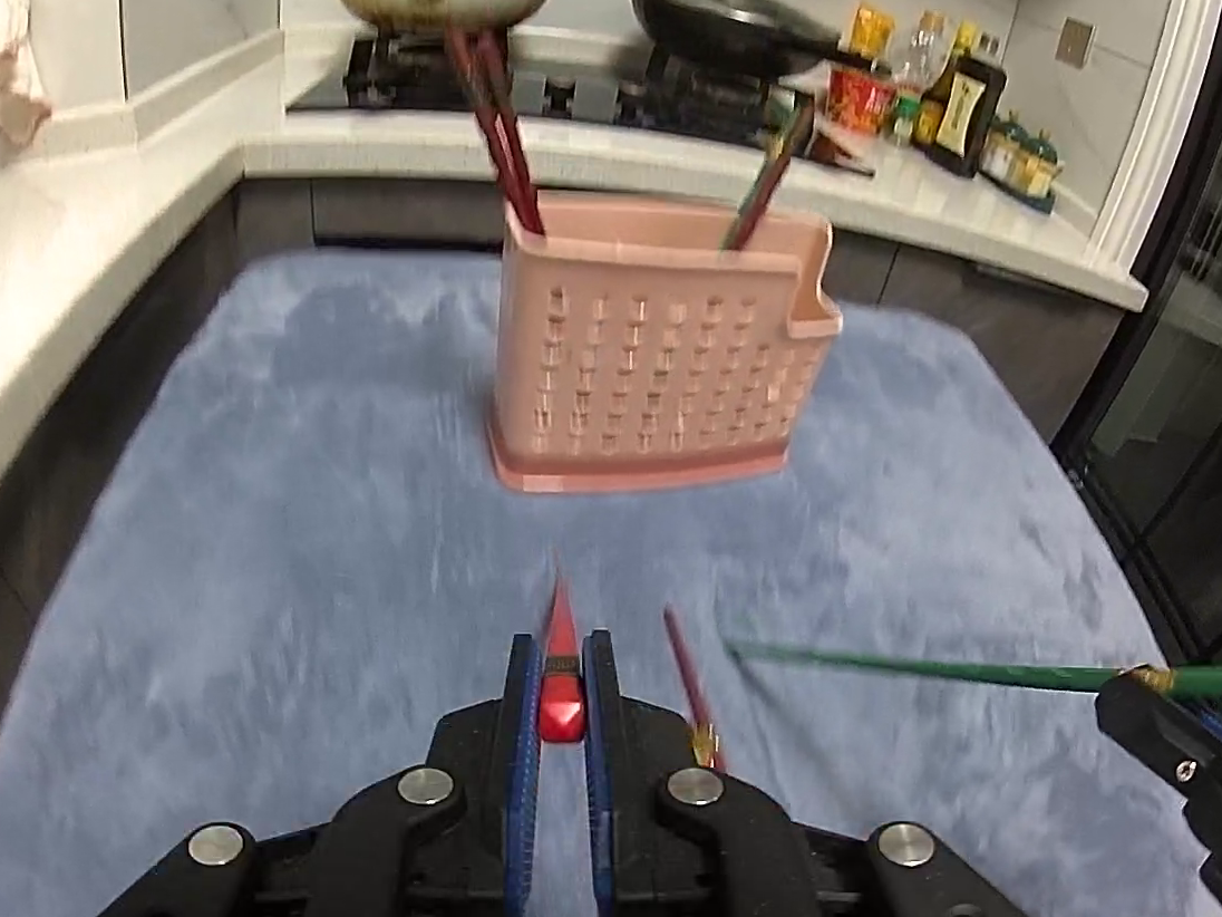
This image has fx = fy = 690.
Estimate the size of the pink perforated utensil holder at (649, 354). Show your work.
True span ≈ 16.2 cm
Opposite edges: (658, 486), (678, 201)
Span in pixels = √((678 − 658)² + (486 − 201)²) = 286 px
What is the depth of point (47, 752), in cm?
22.8
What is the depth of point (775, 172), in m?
0.334
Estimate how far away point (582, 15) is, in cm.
103.4
